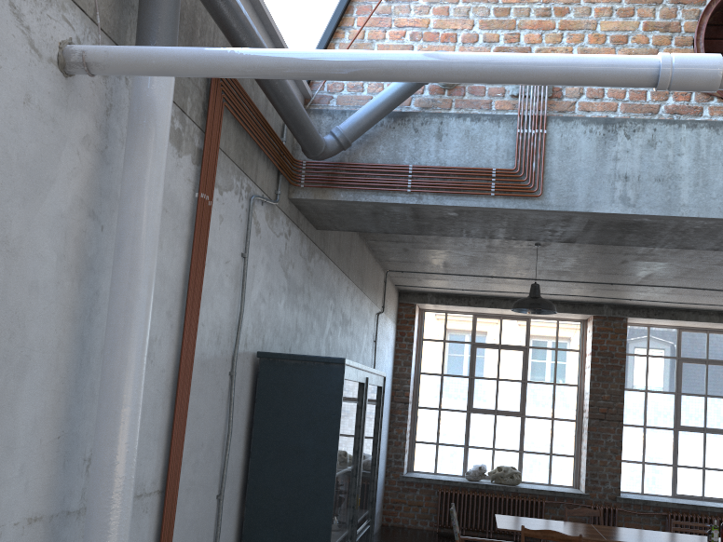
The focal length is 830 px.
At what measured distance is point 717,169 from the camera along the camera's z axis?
5517mm

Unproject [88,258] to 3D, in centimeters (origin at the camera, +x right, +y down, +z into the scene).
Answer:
(-99, -5, 299)

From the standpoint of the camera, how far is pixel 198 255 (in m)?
4.02

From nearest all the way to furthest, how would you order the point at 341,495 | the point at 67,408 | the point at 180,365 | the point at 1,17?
the point at 1,17
the point at 67,408
the point at 180,365
the point at 341,495

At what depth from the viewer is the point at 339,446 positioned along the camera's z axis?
5312 millimetres

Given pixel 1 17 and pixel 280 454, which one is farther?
pixel 280 454

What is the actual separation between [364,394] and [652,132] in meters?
2.75

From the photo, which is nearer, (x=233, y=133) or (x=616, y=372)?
(x=233, y=133)

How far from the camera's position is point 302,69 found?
2.61 meters

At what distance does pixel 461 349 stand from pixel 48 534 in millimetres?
12138

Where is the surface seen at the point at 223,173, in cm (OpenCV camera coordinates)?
(-74, -52, 444)

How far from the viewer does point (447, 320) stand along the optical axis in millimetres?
14722

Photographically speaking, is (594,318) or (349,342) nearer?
(349,342)

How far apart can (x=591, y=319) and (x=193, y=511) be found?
10.6m

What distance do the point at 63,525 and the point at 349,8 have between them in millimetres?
4444

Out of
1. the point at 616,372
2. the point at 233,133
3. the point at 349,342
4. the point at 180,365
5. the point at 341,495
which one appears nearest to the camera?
the point at 180,365

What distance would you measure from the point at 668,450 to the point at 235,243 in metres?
11.3

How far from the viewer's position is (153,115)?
115 inches

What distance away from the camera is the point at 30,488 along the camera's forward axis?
268 centimetres

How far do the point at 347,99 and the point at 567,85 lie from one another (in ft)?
12.1

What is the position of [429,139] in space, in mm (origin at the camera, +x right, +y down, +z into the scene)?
(480, -924, 5822)

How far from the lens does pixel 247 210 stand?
493 cm

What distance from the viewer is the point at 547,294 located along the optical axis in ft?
42.5
